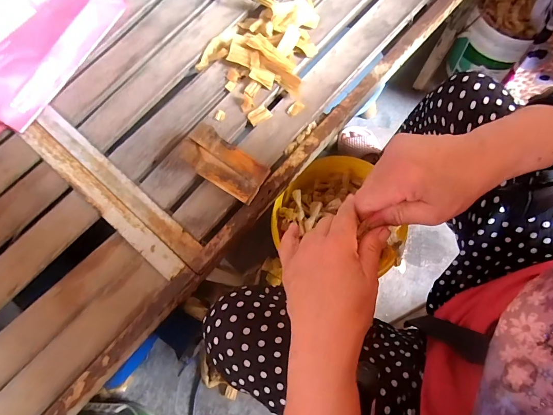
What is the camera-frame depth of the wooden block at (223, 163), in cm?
47.1
